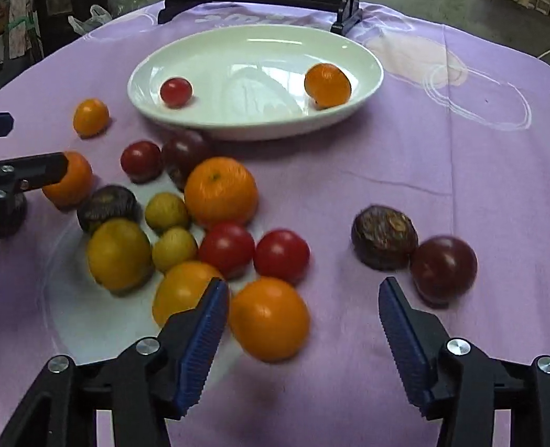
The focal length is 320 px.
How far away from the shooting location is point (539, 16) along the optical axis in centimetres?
60.7

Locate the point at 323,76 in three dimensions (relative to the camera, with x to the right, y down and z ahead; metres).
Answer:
(0.039, -0.123, 0.250)

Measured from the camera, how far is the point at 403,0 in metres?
0.838

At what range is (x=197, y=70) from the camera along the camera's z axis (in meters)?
0.337

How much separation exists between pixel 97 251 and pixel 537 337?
263 millimetres

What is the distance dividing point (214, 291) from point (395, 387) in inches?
4.05

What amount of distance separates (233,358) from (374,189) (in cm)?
15.1

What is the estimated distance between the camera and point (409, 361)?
0.079 metres

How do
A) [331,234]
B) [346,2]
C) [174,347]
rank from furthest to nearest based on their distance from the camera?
[346,2]
[331,234]
[174,347]

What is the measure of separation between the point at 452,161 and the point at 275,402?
0.758 feet

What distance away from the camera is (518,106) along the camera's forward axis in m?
0.299

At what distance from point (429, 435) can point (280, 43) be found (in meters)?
0.419

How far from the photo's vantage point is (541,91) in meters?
0.328

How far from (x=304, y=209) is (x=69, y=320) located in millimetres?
169

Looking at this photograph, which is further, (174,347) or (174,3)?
(174,3)

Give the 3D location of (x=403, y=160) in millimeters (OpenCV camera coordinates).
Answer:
(105, -51, 246)

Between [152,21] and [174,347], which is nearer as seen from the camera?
[174,347]

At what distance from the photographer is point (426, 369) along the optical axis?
0.227 feet

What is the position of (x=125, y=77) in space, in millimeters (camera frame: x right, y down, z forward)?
(-192, -177, 344)

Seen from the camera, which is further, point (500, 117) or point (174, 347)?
point (500, 117)

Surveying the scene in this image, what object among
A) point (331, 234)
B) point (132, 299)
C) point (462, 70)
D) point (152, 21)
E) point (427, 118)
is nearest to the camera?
point (132, 299)

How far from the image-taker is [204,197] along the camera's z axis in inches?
7.25

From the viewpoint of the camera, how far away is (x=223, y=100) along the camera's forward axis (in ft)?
0.960
